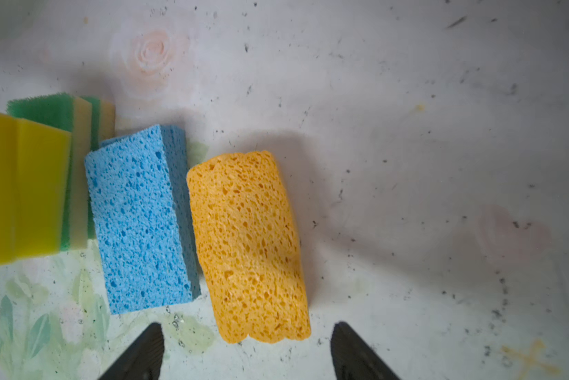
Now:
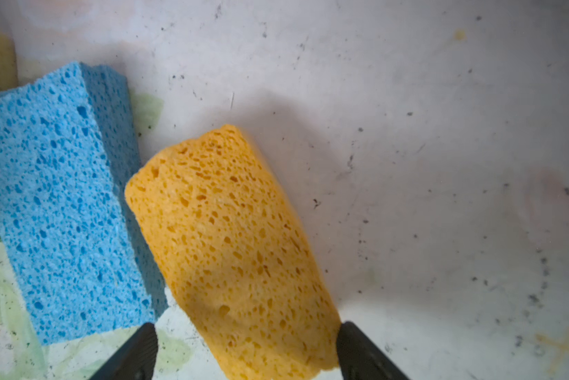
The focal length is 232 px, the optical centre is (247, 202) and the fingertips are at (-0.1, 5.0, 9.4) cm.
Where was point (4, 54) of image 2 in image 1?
[109, 115]
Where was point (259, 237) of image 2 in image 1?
[267, 229]
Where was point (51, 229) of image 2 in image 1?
[129, 231]
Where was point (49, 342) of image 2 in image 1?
[117, 312]
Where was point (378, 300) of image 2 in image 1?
[364, 304]
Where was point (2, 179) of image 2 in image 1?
[102, 195]
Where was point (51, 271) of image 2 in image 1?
[125, 260]
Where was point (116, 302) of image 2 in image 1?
[166, 285]
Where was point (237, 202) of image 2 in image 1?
[259, 201]
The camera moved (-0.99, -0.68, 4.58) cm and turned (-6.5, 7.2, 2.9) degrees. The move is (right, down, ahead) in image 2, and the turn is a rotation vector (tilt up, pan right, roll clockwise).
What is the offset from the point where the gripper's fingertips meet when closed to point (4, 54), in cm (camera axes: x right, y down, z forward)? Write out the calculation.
Same point in image 1: (109, 115)
Lens distortion: small
With the camera's turn undone = (109, 115) rotated by (6.5, -7.2, -2.9) degrees = (51, 83)
Shift in x = 51 - 4 = 47 px
Pixels from centre = 51 - 247 = -196 px
Depth = (focal length * move right - pixels from centre * move ahead) / shift = (232 * (-0.99) - (-196) * 4.58) / 47 = (-229.68 - (-897.68)) / 47 = 668 / 47 = 14.2 cm
Right of the camera: about -14.8 cm
Down from the camera: about -8.5 cm
From the fingertips = (right, down, depth) - fingertips = (-14.8, -8.5, 14.2) - (-0.1, 5.0, 9.4) = (-14.7, -13.5, 4.8) cm
Would the fingertips close on that exact spot? no
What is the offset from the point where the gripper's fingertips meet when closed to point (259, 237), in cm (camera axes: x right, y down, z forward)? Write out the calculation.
Same point in image 1: (267, 229)
Lens distortion: small, but non-square pixels can throw off triangulation
Estimated depth: about 9.7 cm
Right of the camera = (x - centre x) * depth / focal length = (259 - 247) * 9.7 / 232 = 0.5 cm
Down from the camera = (y - centre y) * depth / focal length = (237 - 202) * 9.7 / 232 = 1.5 cm
From the fingertips = (right, down, depth) - fingertips = (0.5, 1.5, 9.7) - (-0.1, 5.0, 9.4) = (0.6, -3.5, 0.3) cm
Would the fingertips close on that exact spot? no
